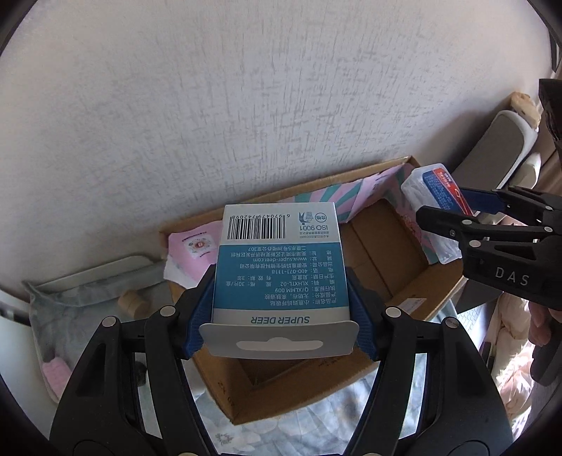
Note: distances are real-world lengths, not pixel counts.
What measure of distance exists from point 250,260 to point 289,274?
2.1 centimetres

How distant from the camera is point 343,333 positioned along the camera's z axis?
7.7 cm

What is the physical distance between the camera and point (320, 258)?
106mm

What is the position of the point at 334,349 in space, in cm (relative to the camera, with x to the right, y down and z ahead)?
(2.4, 5.4, 8.2)

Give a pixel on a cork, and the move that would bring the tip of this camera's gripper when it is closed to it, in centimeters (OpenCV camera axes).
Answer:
(131, 303), offset (-16.5, 5.2, 5.6)

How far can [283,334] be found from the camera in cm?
7.8

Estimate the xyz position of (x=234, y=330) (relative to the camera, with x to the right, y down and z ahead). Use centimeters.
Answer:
(-1.9, 4.2, 7.8)

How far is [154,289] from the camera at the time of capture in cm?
21.2

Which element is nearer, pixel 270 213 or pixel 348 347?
pixel 348 347

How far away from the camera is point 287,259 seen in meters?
0.106

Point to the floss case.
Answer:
(440,189)

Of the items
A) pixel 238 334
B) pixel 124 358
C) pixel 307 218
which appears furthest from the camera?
pixel 307 218

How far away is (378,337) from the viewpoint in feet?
0.209

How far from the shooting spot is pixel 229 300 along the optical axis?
0.097m

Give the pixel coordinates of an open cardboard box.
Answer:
(403, 298)

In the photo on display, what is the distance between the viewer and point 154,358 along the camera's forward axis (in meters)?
0.048

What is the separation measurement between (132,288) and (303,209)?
21.9 cm

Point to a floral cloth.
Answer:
(309, 428)

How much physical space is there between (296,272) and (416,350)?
0.066 m

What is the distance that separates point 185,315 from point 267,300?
39 mm

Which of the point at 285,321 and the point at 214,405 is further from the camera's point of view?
the point at 214,405

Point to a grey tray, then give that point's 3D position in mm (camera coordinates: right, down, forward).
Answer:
(105,274), at (-214, 59, 194)
